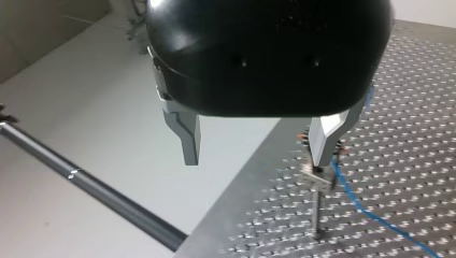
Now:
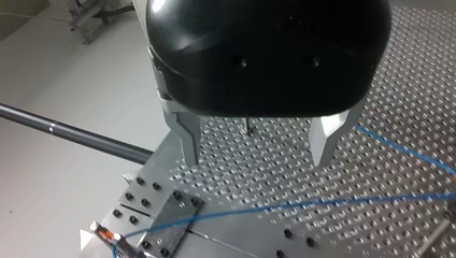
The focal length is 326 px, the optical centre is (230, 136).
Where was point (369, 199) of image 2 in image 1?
out of view
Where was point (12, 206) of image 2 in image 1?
[46, 220]
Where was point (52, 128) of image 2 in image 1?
[73, 176]
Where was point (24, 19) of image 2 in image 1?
[85, 25]
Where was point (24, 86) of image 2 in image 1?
[76, 93]
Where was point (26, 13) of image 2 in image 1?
[88, 18]
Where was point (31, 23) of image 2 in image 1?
[92, 28]
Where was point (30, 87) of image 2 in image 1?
[82, 94]
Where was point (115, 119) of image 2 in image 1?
[159, 138]
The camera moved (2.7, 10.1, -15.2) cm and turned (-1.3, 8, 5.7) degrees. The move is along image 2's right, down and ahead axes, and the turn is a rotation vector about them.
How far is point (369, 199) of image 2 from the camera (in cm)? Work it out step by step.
Same point in image 1: out of view, so can't triangulate
Estimated depth ≈ 44.6 cm
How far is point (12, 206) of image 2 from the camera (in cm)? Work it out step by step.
Same point in image 1: (46, 220)
Lens distortion: small
With the camera's turn undone = (46, 220) rotated by (1.3, -8, -5.7) degrees = (-8, 241)
Parallax in y = 241 − 206 = 35 px
Pixels from centre = 241 − 136 = 105 px
Depth = (focal length × move down − pixels from centre × move ahead) / parallax = (326 × 10.1 − 105 × (-15.2)) / 35 = (3292.6 − (-1596)) / 35 = 4888.6 / 35 = 139.7 cm
